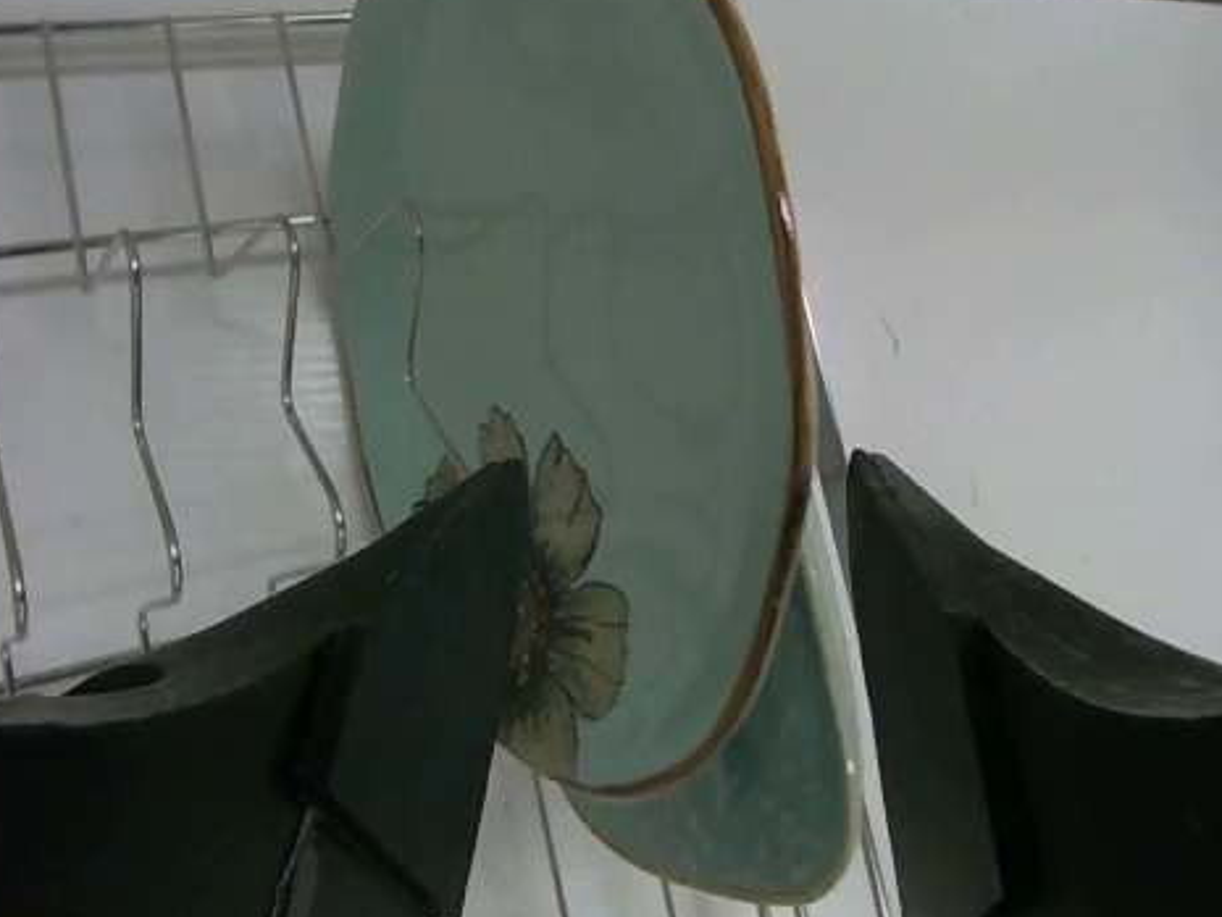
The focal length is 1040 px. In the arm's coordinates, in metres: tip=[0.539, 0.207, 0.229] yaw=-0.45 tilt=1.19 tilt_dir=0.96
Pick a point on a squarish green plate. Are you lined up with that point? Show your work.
Squarish green plate: at (784, 826)
Going straight down, the gripper lands at: (575, 531)
Offset right in the picture ≈ 0.037 m
Offset up in the picture ≈ -0.054 m
Picture right, in the arm's axes = (cos(yaw), sin(yaw)) = (cos(-0.45), sin(-0.45)) = (0.900, -0.435)
Picture up, in the arm's axes = (-sin(yaw), cos(yaw)) = (0.435, 0.900)
Move = offset right × picture right + offset up × picture up = 0.037 × (0.900, -0.435) + (-0.054) × (0.435, 0.900) = (0.010, -0.065) m
Target = tip + move = (0.539, 0.207) + (0.010, -0.065) = (0.549, 0.142) m
Distance to move = √(0.010² + (-0.065)²) = 0.066 m
Lined up (within 0.02 m)? 0.066 ≥ 0.02, so no
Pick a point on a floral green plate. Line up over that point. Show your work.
Floral green plate: at (574, 313)
Going straight down, the gripper lands at: (575, 531)
Offset right in the picture ≈ -0.005 m
Offset up in the picture ≈ 0.041 m
Picture right, in the arm's axes = (cos(yaw), sin(yaw)) = (cos(-0.45), sin(-0.45)) = (0.900, -0.435)
Picture up, in the arm's axes = (-sin(yaw), cos(yaw)) = (0.435, 0.900)
Move = offset right × picture right + offset up × picture up = -0.005 × (0.900, -0.435) + 0.041 × (0.435, 0.900) = (0.013, 0.039) m
Target = tip + move = (0.539, 0.207) + (0.013, 0.039) = (0.552, 0.246) m
Distance to move = √(0.013² + 0.039²) = 0.041 m
Lined up already (within 0.02 m)? 0.041 ≥ 0.02, so no
